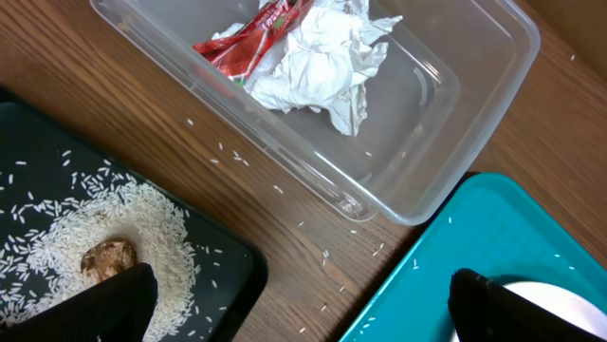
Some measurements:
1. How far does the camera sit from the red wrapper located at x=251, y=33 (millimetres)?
239 millimetres
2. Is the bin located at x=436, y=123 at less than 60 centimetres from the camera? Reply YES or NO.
YES
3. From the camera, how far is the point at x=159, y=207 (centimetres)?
26 centimetres
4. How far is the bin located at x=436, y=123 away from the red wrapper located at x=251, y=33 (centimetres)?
20 centimetres
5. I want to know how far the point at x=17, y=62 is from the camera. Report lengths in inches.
10 inches
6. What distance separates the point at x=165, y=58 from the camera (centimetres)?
27 centimetres
